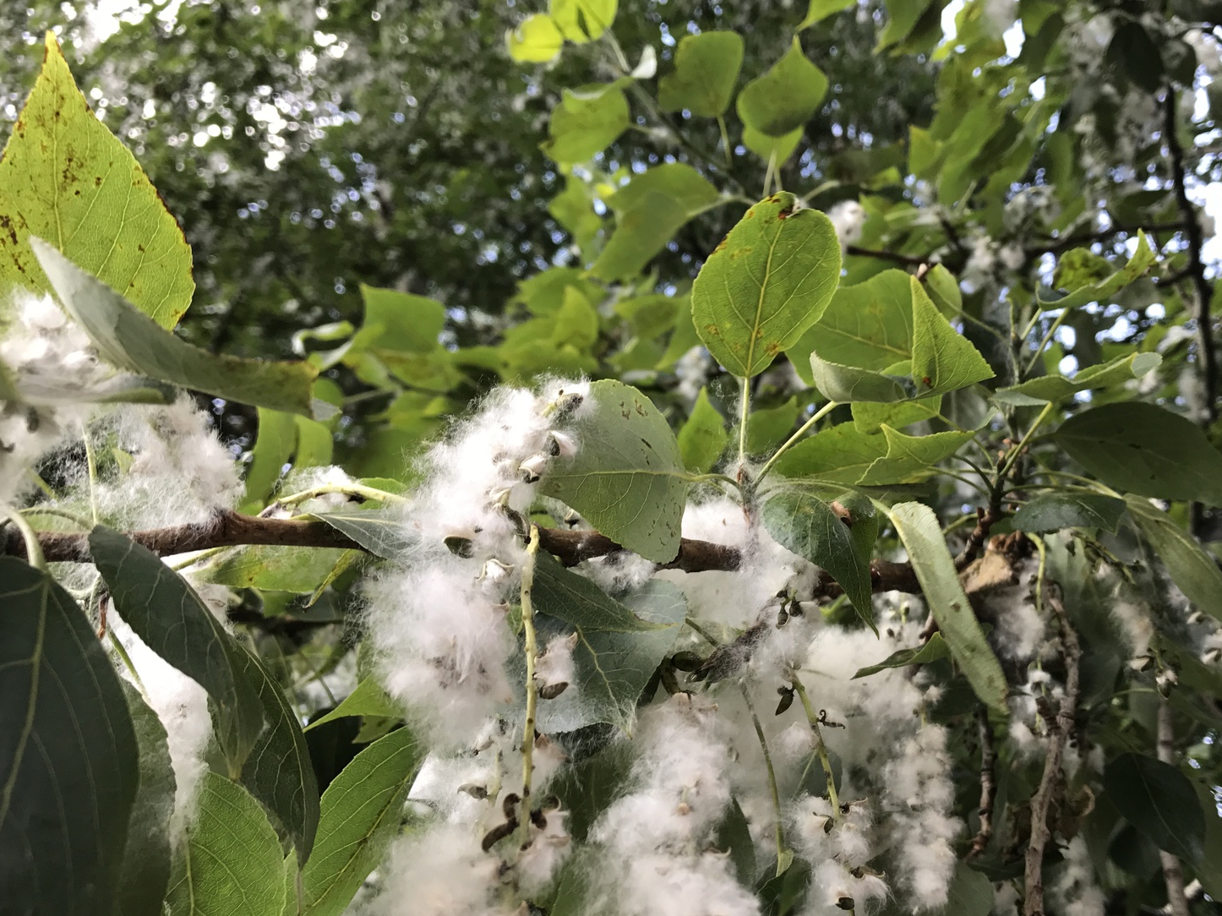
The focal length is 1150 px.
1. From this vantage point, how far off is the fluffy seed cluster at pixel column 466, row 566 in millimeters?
Roughly 255 millimetres
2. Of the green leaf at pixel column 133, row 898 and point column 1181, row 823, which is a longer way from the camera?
Point column 1181, row 823
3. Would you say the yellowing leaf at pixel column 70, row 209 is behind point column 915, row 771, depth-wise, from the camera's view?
No
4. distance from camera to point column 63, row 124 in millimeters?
Roughly 244 millimetres
